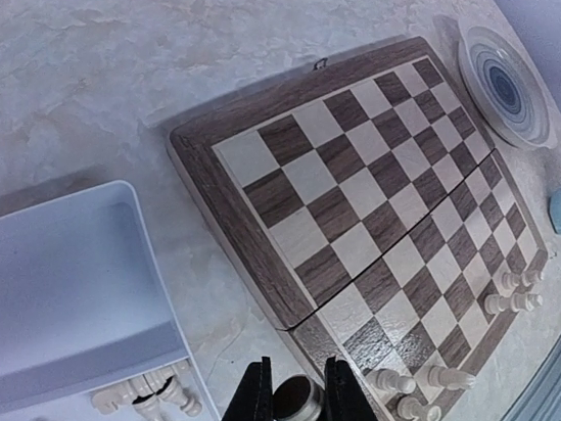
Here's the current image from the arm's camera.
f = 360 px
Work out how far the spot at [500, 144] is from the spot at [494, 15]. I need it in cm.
Around 29.9 centimeters.
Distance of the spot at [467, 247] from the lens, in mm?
Depth: 279 millimeters.
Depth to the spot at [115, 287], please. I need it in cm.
Around 20.3 centimeters.
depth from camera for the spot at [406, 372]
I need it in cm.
The spot at [406, 372] sits about 23.1 centimeters away.
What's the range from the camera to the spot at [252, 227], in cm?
The camera is 21.9 centimeters from the spot at [252, 227].
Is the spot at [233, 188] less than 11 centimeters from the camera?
no
